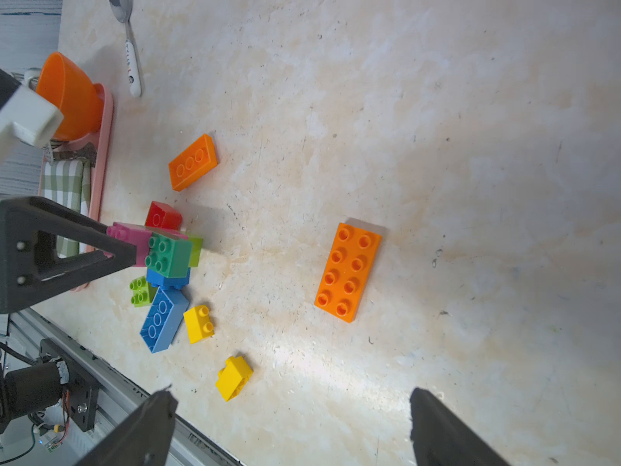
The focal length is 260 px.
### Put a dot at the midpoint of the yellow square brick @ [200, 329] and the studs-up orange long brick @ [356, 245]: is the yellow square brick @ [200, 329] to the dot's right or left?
Left.

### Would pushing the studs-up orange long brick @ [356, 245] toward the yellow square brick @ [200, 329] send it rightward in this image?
No.

